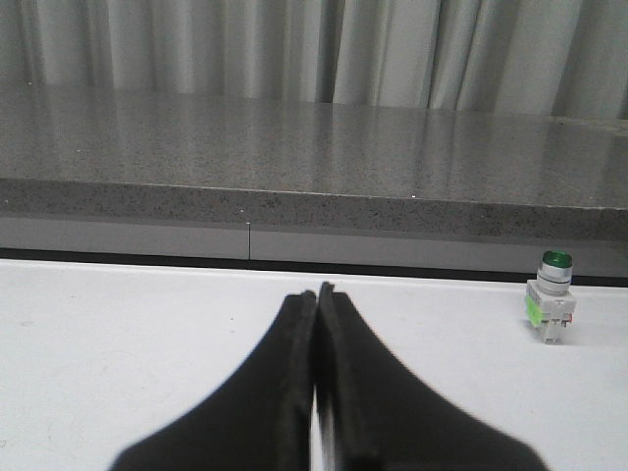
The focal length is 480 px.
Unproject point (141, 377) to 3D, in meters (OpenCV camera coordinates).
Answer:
(-0.134, 0.126, 0.375)

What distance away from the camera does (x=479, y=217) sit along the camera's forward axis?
514 millimetres

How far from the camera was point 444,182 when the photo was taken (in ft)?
1.871

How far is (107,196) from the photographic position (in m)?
0.506

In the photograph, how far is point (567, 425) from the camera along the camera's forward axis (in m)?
0.352

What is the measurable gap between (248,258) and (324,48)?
0.666m

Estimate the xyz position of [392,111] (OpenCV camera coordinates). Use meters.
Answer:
(0.165, -0.219, 1.031)

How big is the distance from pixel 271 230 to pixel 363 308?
0.133 meters

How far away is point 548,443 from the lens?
13.24 inches

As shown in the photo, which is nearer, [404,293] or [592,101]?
[404,293]

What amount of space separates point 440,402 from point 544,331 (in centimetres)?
42.2

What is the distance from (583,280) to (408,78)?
64.7cm

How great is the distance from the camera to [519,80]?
1127 millimetres

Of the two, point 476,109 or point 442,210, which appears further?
point 476,109

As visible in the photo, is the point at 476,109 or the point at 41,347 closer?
the point at 41,347

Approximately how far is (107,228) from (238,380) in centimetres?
49.8

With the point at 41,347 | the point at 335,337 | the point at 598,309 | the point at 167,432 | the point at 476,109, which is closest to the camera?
the point at 167,432

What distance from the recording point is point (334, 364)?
0.292ft

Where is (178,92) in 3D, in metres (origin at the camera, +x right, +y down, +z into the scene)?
(-0.314, -0.278, 1.110)

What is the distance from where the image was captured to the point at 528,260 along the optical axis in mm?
548

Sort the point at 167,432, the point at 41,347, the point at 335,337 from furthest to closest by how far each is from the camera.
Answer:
the point at 41,347
the point at 335,337
the point at 167,432

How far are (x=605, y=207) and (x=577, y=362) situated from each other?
0.182 m

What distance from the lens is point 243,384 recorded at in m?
0.078
